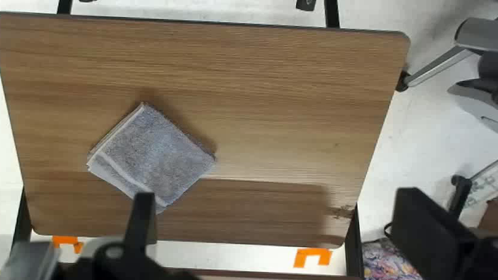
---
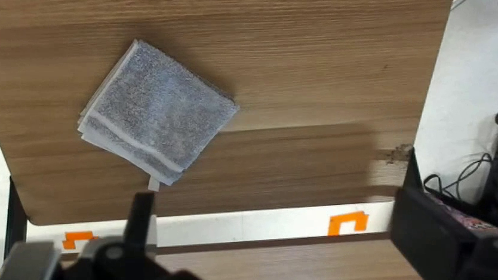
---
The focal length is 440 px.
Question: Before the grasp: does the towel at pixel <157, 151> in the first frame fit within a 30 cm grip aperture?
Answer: yes

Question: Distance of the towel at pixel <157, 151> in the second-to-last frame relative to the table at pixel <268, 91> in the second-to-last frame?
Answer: I get 20.5 cm.

